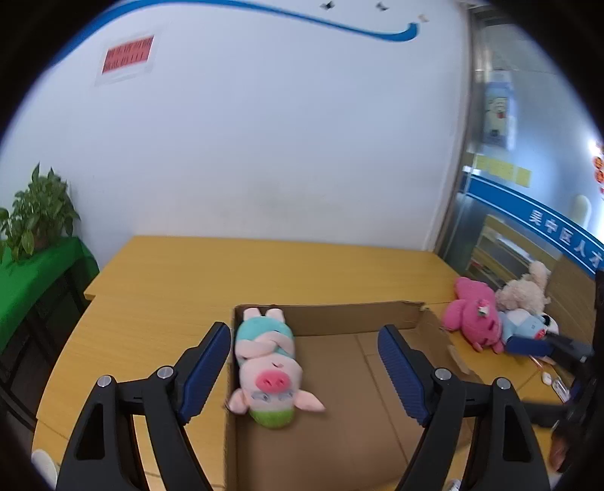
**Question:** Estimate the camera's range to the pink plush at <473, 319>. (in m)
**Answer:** ~0.486 m

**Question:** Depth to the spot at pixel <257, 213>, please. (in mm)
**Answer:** ~837 mm

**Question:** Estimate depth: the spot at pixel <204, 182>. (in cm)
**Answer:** ~73.9 cm

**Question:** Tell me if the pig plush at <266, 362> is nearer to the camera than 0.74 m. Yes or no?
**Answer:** yes

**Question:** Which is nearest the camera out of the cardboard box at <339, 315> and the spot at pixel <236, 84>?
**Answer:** the cardboard box at <339, 315>

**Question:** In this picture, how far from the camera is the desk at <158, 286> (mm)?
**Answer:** ~537 mm

